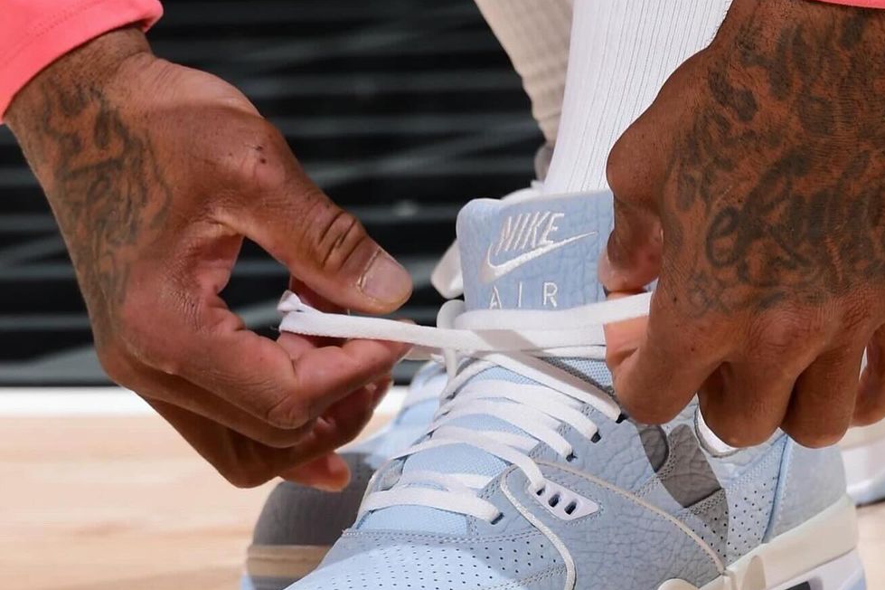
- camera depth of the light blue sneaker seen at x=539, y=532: 1113mm
